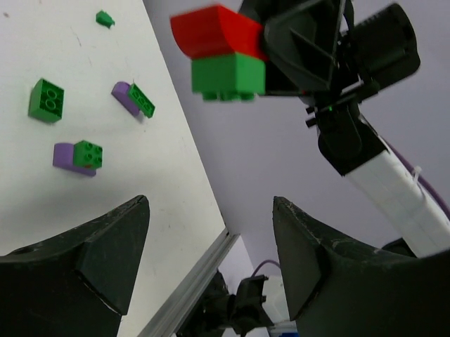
- What's the z-distance of the purple brick at pixel (121,89) from the camera?
- ~49.9 cm
- What would a ruler say the green brick at pixel (47,96) is, lengthwise?
- ~5.3 cm
